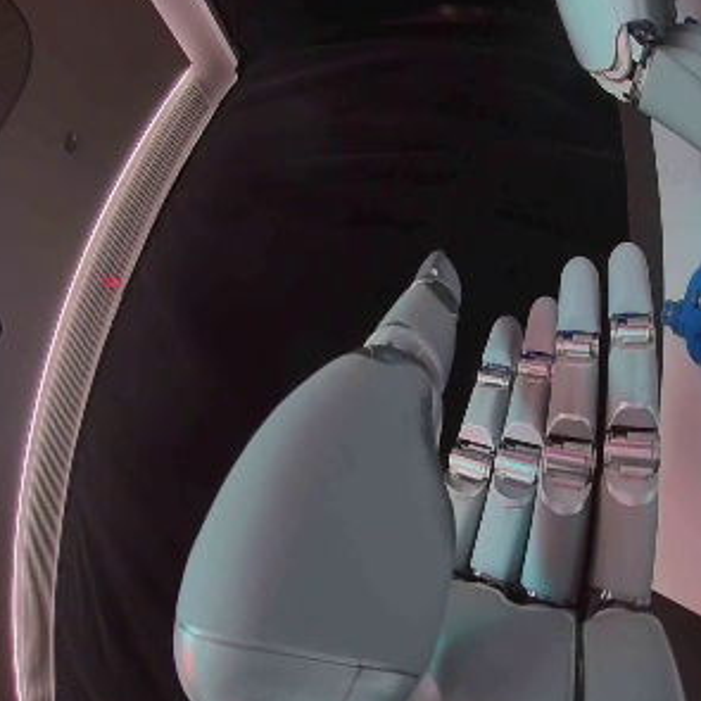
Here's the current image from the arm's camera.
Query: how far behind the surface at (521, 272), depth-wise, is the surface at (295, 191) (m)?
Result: About 0.379 m.
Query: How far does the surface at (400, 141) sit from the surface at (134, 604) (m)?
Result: ~1.301 m
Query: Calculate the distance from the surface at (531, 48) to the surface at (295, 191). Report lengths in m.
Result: Best guess: 0.837 m.
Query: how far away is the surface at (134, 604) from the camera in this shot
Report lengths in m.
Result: 0.710 m, roughly.
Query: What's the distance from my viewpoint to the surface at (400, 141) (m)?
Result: 0.845 m, roughly.
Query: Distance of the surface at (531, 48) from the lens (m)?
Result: Approximately 0.758 m.
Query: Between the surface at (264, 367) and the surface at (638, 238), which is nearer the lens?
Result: The closer one is the surface at (638, 238).
